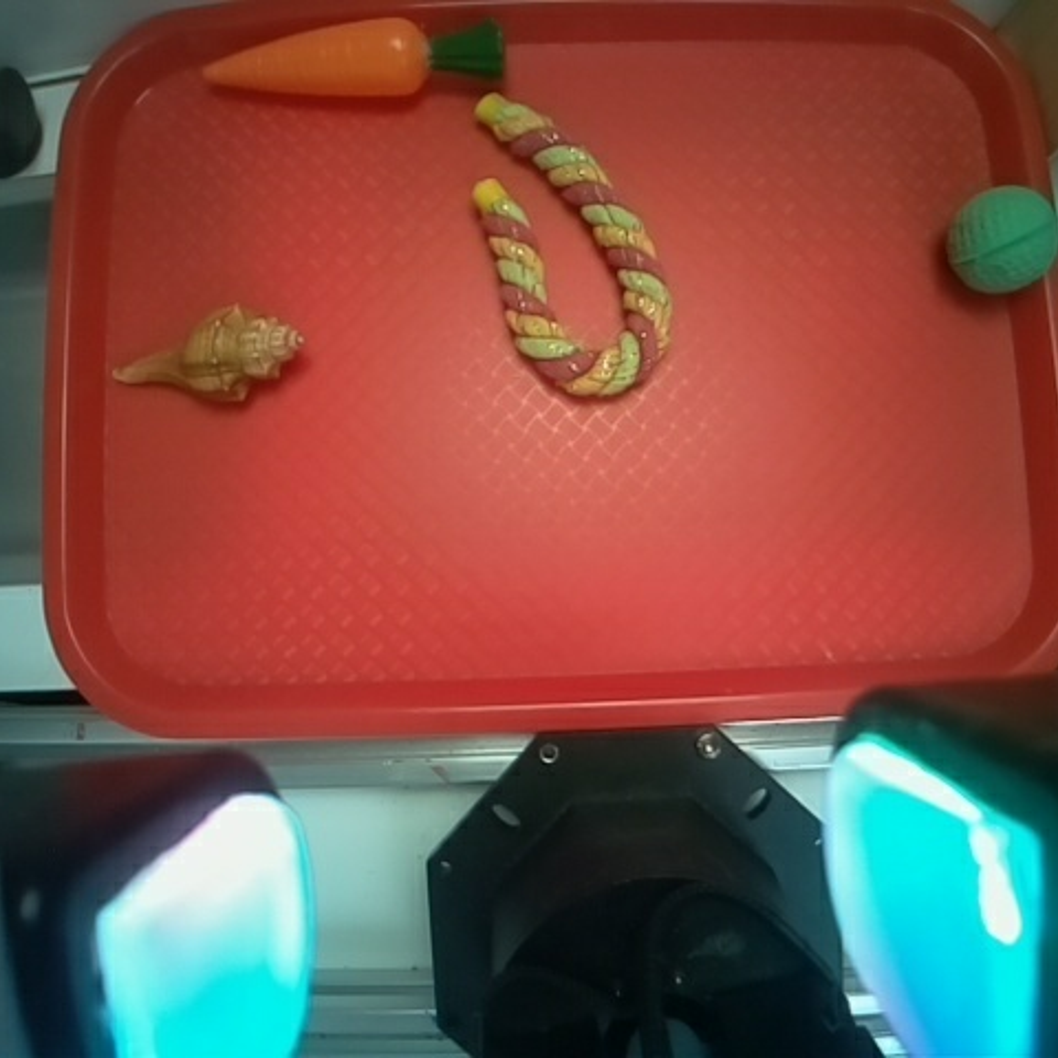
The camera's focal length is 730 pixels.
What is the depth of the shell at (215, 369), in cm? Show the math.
Actual span ≈ 2.8 cm
Endpoints: (193, 331), (234, 402)
Span in pixels = √((234 - 193)² + (402 - 331)²) = 82 px
Distance = focal length · actual span / span in pixels = 730 · 2.8 / 82 = 24.9 cm
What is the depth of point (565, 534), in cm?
27.8
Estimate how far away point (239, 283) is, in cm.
28.2
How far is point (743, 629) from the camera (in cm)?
27.8
